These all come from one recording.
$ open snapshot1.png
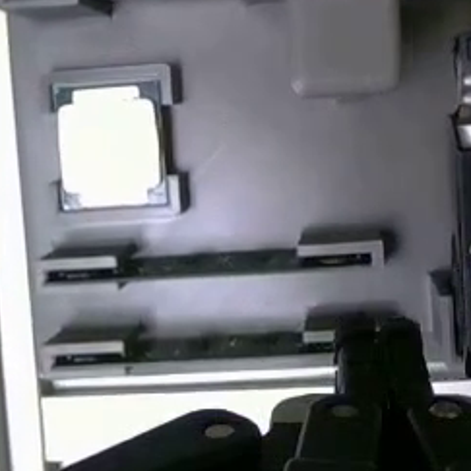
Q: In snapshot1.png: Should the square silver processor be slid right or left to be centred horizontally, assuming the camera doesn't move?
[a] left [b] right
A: b
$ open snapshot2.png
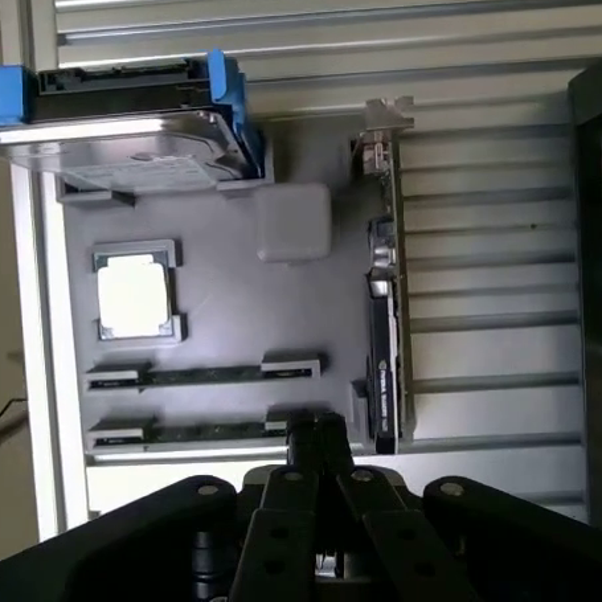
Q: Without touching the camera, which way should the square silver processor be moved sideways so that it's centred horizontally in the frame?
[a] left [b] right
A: b
